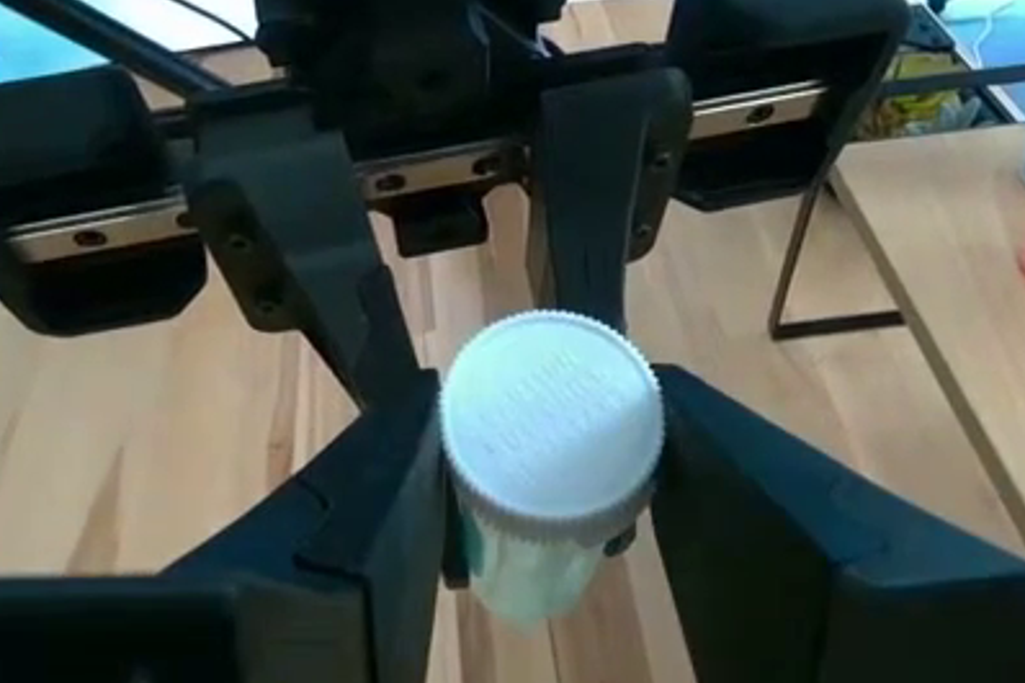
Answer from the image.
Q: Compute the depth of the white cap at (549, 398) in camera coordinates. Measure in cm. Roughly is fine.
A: Estimated at 10 centimeters.
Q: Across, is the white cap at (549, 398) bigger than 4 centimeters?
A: no
